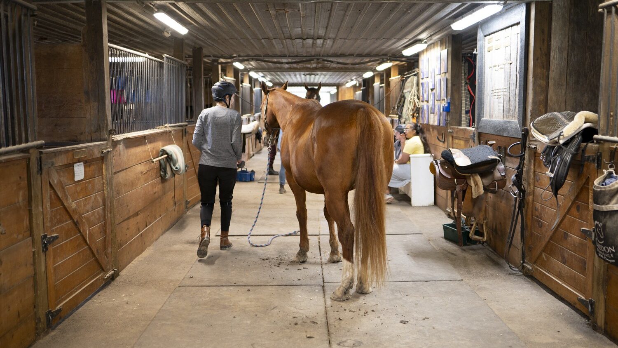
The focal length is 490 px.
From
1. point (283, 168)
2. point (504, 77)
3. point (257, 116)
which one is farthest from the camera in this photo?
point (257, 116)

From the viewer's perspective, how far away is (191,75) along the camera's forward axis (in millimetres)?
12234

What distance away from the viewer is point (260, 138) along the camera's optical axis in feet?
42.6

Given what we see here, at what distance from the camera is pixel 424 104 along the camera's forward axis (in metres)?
7.97

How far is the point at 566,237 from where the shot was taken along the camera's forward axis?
3.51 metres

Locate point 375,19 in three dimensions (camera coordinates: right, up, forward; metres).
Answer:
(0.84, 1.95, 6.16)

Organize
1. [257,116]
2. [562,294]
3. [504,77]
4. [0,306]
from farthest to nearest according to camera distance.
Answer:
[257,116], [504,77], [562,294], [0,306]

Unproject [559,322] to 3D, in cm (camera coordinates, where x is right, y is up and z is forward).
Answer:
(164, -97, 317)

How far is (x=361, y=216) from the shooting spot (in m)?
3.36

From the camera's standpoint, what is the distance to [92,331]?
3.10 m

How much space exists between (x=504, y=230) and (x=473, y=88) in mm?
2957

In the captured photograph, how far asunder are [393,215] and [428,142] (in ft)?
5.77

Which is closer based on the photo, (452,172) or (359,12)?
(452,172)

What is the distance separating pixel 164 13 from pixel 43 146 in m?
2.24

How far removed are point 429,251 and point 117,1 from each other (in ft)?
12.1

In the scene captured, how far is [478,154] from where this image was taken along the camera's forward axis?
14.4ft

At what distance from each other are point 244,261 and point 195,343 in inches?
67.2

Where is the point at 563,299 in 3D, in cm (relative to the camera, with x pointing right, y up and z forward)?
(186, -92, 355)

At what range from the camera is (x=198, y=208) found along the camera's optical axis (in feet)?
23.7

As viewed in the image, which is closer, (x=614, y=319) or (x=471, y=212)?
(x=614, y=319)

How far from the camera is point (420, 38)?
7500mm

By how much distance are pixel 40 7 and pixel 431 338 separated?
5.24 m

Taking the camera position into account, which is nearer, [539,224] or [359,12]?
[539,224]
